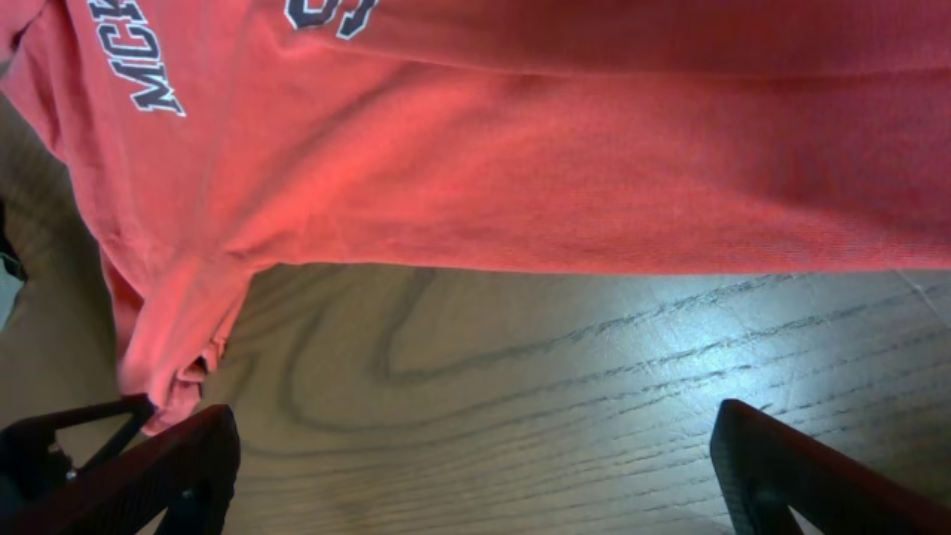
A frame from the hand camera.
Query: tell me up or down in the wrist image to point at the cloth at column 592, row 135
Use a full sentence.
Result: From the wrist cam's viewpoint, getting the tool on the cloth at column 592, row 135 means going up.
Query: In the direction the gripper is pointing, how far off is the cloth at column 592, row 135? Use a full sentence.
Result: Measured along the approach axis, the fingertips are short of the cloth at column 592, row 135 by 3.6 inches.
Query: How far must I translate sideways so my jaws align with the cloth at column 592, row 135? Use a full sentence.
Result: In the left-right direction, the cloth at column 592, row 135 is displaced from the claw by 1.6 inches to the right.
